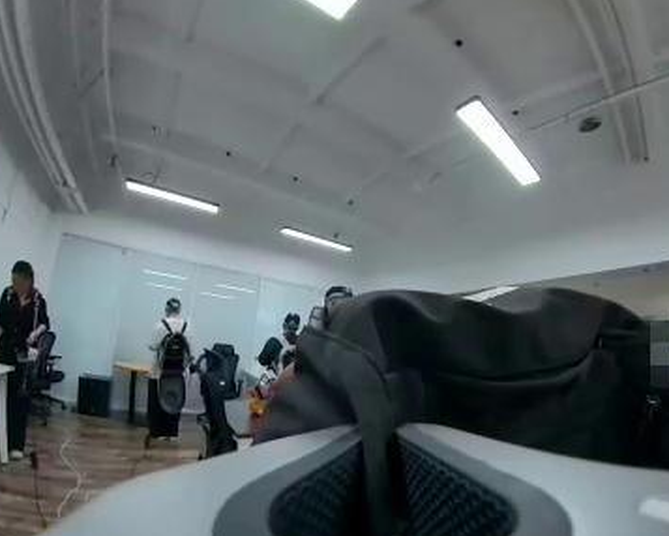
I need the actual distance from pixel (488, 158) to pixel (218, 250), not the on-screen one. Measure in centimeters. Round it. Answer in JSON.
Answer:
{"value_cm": 447}
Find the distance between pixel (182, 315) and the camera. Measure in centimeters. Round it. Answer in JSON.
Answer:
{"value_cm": 436}
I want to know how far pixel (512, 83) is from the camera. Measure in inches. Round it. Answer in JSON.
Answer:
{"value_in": 85}
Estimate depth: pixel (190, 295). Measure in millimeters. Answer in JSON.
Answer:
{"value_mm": 4485}
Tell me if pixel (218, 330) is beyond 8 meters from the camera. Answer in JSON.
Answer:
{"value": false}
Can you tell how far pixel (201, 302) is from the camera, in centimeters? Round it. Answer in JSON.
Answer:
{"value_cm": 457}
